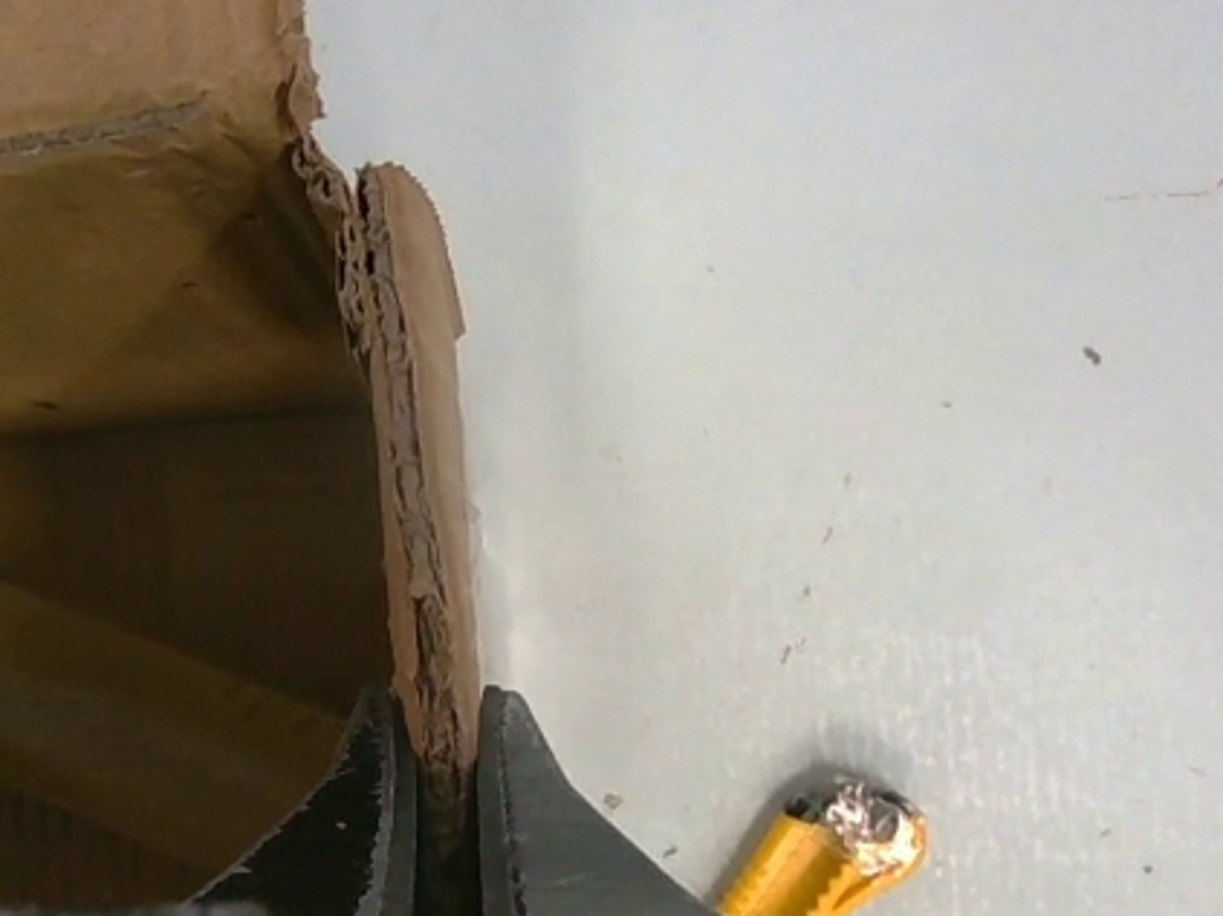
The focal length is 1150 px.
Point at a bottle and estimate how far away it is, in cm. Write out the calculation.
Pixel: (50, 700)
Edges: (0, 780), (70, 611)
Size in pixels = sqrt((70 - 0)**2 + (780 - 611)**2) = 183 px
Real size ~ 3.8 cm
Distance = focal length * real size / size in pixels = 1150 * 3.8 / 183 = 23.9 cm
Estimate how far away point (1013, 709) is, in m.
0.279
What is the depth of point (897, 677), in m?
0.281
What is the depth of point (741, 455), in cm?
28.5
